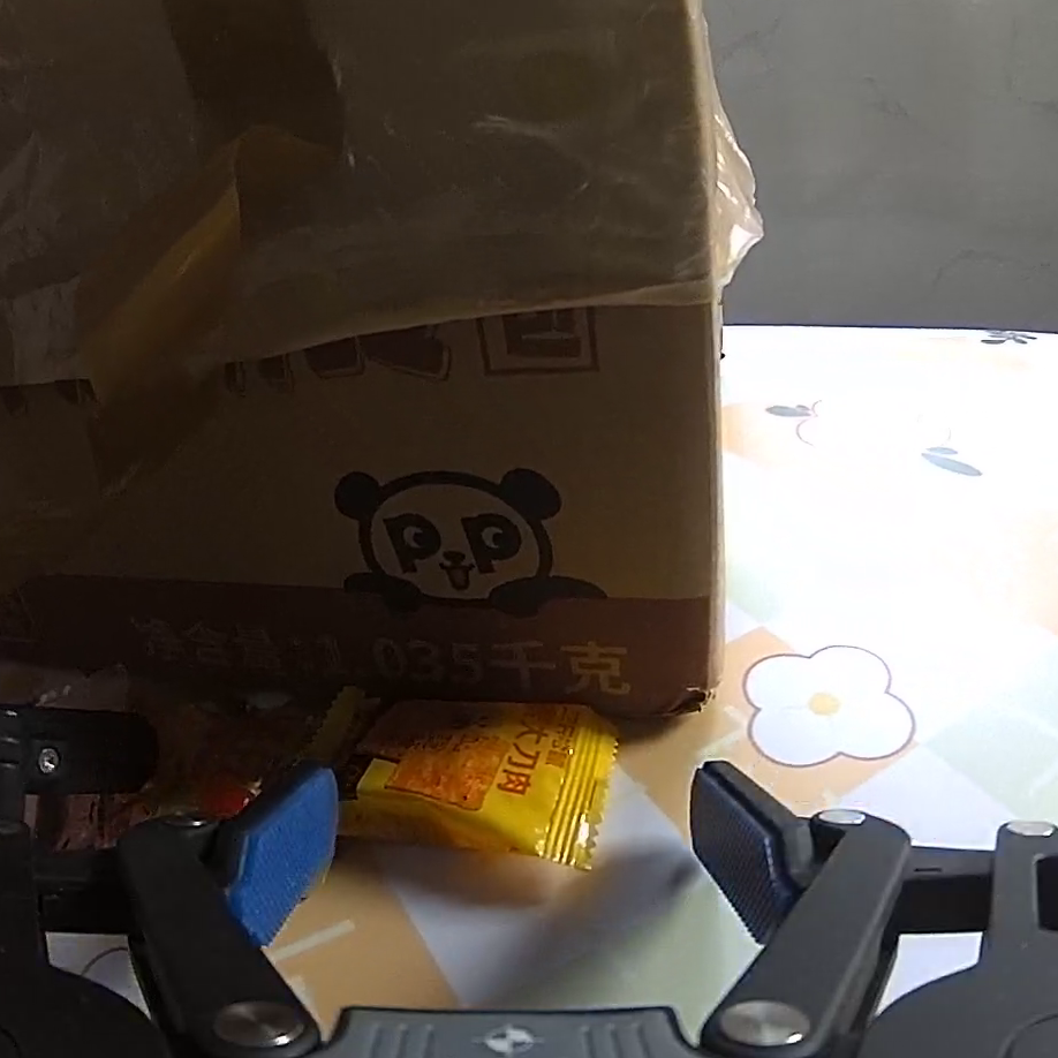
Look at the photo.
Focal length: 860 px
**If only the right half of the picture were blacked out, would the big cardboard box at column 25, row 176 be mostly blacked out too?**
no

**With pixel x increasing to the right, is the image centre's x minus the big cardboard box at column 25, row 176's x-coordinate negative or positive?**
positive

